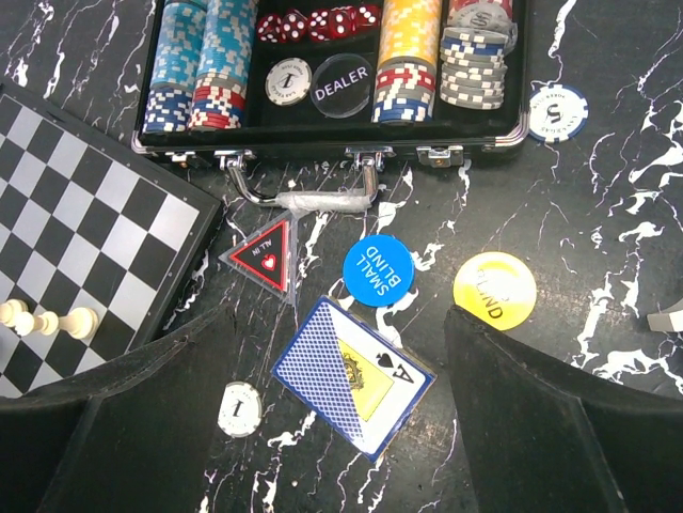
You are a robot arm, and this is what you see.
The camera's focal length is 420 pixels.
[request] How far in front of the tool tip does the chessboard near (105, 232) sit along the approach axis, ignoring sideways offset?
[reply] Measured along the approach axis, the fingertips are short of the chessboard near (105, 232) by 16.4 centimeters.
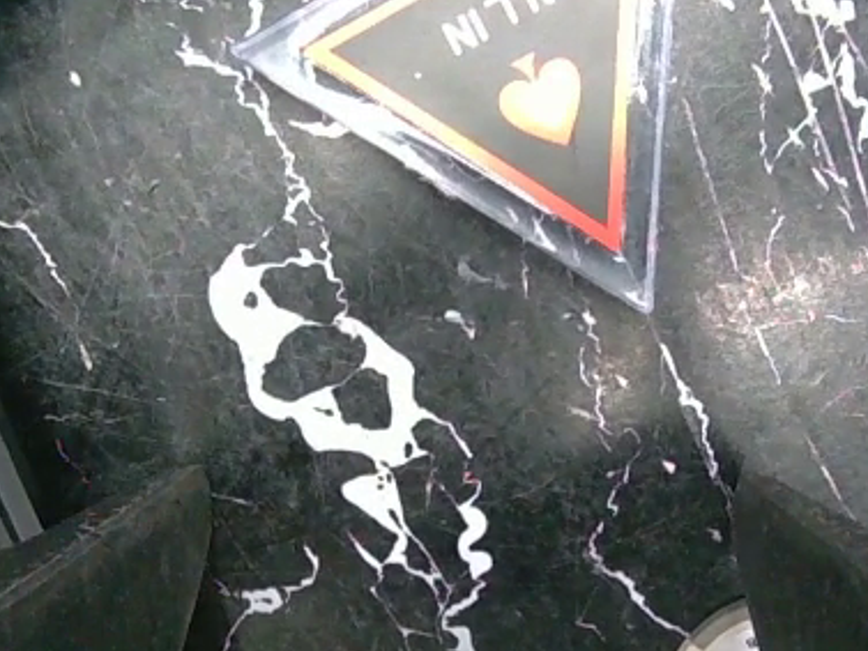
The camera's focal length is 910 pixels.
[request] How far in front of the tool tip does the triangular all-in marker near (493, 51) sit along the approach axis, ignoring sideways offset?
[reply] Measured along the approach axis, the fingertips are short of the triangular all-in marker near (493, 51) by 3.6 centimeters.
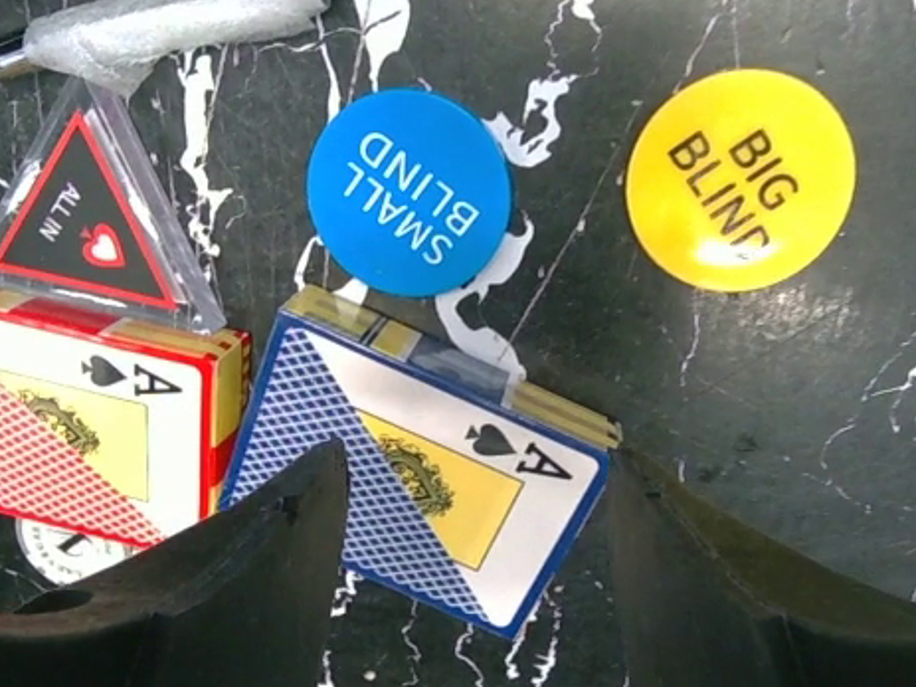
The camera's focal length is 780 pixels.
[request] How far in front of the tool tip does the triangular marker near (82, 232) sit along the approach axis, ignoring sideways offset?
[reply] Measured along the approach axis, the fingertips are short of the triangular marker near (82, 232) by 7.2 centimeters.
